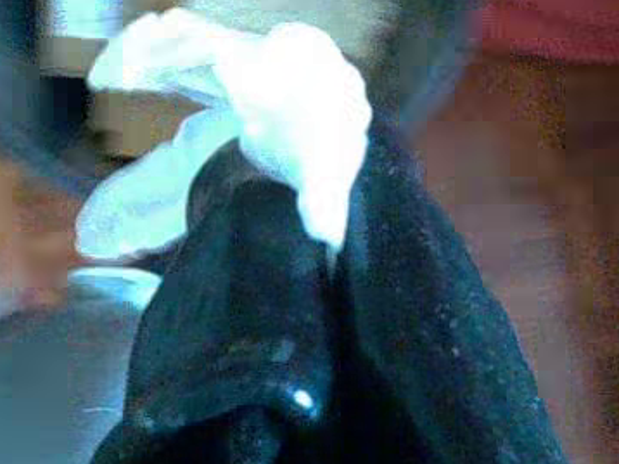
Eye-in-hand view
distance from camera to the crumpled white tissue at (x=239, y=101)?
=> About 0.070 m
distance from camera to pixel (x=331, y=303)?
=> About 0.060 m
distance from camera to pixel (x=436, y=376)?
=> About 0.056 m
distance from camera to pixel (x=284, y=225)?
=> About 0.061 m
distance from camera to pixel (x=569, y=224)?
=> About 0.707 m
